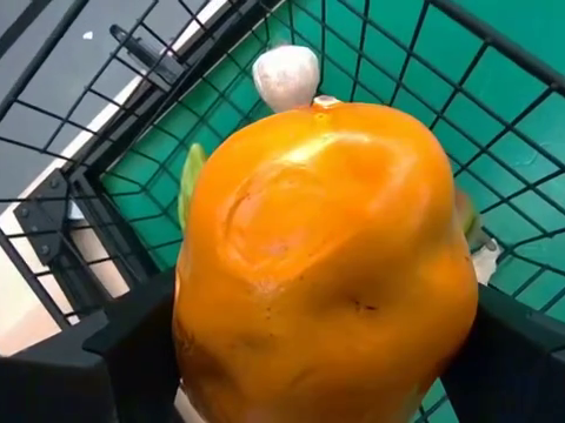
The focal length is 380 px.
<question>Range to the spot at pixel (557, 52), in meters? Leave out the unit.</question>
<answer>0.252</answer>
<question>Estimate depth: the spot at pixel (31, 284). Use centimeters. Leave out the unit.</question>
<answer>18.9</answer>
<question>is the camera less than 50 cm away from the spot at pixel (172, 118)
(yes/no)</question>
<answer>yes</answer>
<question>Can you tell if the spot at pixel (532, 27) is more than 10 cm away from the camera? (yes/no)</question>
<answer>yes</answer>
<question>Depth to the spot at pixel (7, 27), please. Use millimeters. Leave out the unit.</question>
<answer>1549</answer>
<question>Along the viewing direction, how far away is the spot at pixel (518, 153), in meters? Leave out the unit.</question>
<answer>0.254</answer>
